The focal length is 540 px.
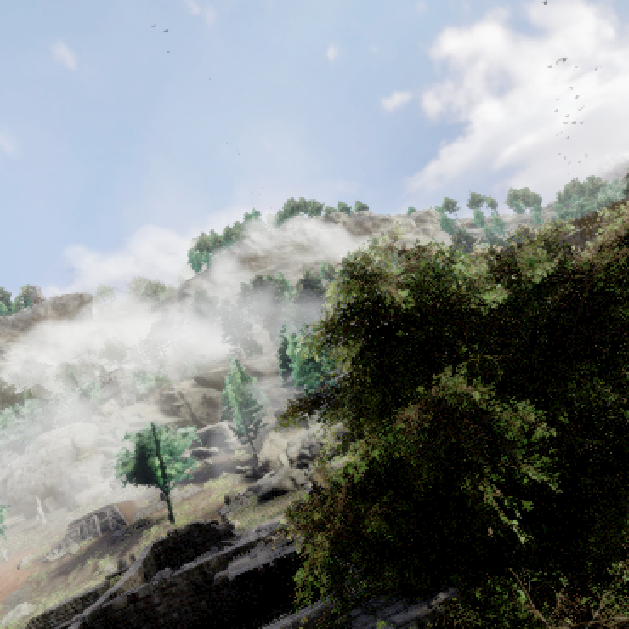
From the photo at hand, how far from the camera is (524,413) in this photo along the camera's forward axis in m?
5.79

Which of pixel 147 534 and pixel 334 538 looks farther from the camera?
pixel 147 534

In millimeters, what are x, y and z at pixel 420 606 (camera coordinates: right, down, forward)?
(1272, 3454, 6725)

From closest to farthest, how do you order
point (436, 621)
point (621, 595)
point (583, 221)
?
point (621, 595) < point (436, 621) < point (583, 221)

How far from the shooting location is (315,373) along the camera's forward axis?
58.0m

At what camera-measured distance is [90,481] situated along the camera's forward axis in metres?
80.3

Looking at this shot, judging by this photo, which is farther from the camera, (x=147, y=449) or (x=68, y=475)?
(x=68, y=475)

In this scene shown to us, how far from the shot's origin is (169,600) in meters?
20.8

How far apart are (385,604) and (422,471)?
1.90 metres

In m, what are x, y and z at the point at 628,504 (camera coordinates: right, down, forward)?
(3.91, 2.34, 6.89)

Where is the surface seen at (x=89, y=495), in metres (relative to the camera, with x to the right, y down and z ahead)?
(-30.86, 24.62, 77.13)

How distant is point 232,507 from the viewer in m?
46.7

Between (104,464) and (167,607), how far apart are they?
66.9 meters

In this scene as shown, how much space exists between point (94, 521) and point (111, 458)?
27.6m

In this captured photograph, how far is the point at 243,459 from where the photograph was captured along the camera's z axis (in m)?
63.3

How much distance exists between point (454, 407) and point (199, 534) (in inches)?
1094

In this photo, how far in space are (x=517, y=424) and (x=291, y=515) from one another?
5585mm

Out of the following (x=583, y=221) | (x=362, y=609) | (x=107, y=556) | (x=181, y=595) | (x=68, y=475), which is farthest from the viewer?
(x=68, y=475)

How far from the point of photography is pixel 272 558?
19.7 m

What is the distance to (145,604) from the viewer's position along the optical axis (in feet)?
67.9

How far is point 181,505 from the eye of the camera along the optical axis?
51563 mm

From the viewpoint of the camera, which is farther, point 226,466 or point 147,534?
point 226,466

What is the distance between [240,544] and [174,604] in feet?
9.89
